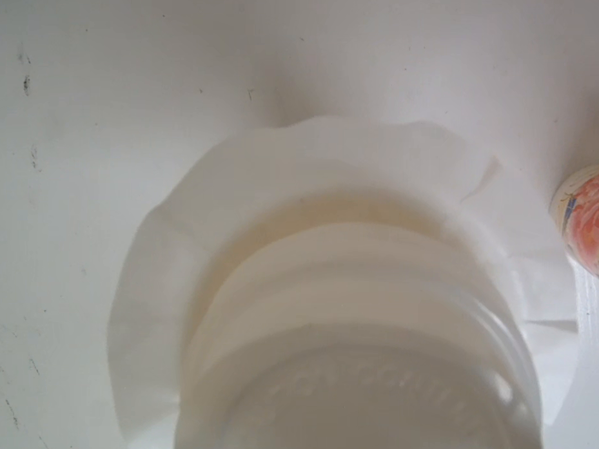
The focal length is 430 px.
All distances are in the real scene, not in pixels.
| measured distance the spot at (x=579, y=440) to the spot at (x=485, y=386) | 315 millimetres |
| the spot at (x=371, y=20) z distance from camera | 246 millimetres |
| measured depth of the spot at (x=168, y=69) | 263 millimetres |
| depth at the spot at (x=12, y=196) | 290 millimetres |
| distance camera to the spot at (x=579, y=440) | 301 millimetres |
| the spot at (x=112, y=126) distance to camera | 274 millimetres |
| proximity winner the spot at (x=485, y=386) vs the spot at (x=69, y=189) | the spot at (x=485, y=386) |
